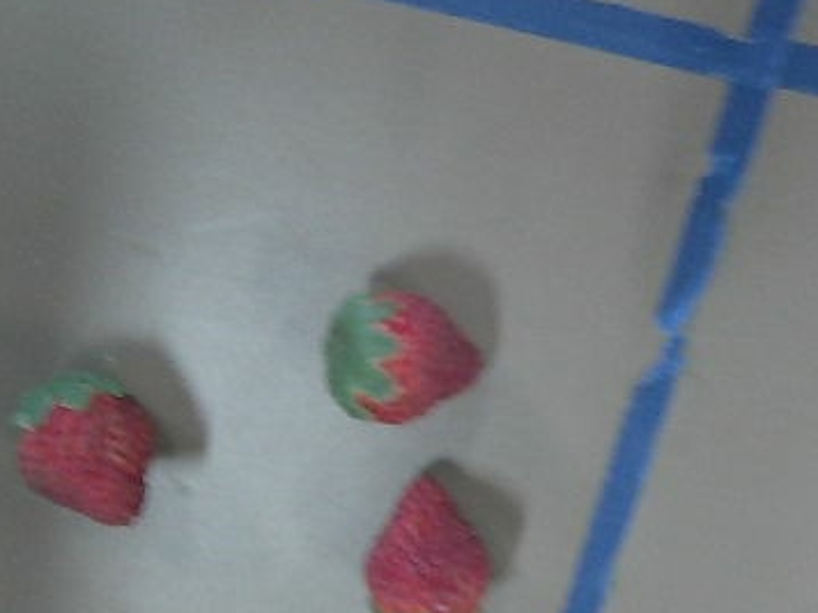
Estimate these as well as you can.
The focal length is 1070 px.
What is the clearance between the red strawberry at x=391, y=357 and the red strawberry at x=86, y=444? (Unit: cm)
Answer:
roughly 5.0cm
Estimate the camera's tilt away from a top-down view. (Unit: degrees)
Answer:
roughly 18 degrees
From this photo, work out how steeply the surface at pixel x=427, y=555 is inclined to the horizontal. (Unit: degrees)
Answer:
roughly 45 degrees
